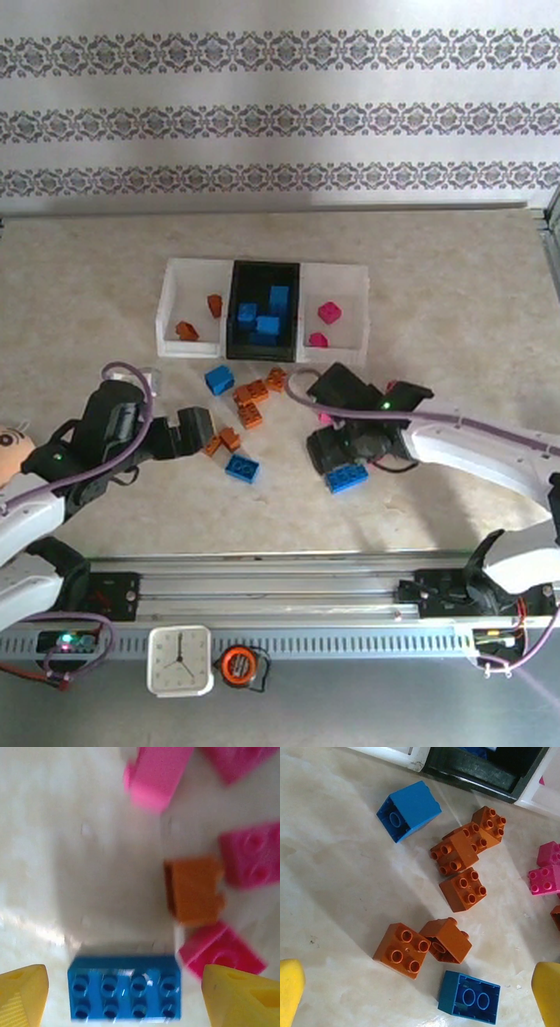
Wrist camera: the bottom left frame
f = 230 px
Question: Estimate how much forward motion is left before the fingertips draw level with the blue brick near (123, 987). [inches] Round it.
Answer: ~1 inch

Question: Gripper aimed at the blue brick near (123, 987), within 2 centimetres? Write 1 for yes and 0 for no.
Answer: 0

